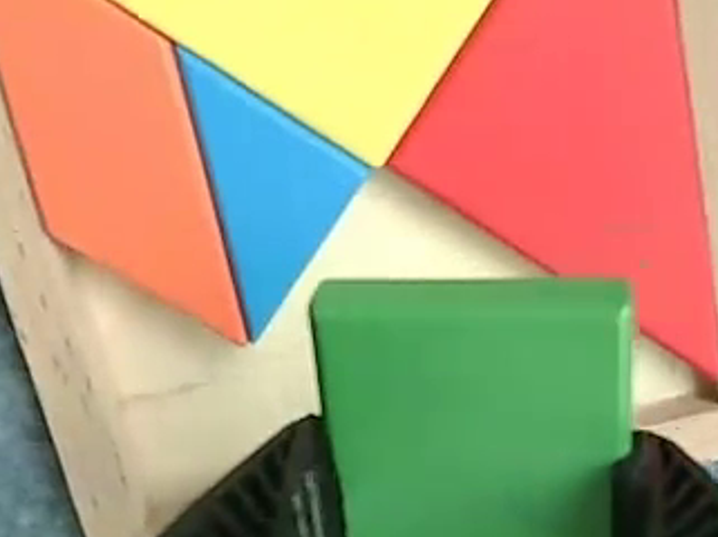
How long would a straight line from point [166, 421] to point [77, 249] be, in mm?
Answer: about 34 millimetres
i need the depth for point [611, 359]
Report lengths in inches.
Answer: about 4.3 inches
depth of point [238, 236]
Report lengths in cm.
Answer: about 15.9 centimetres
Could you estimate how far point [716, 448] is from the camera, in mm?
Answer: about 170 millimetres
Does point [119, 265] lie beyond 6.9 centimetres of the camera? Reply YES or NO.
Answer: YES
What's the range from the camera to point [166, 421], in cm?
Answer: about 17.4 centimetres
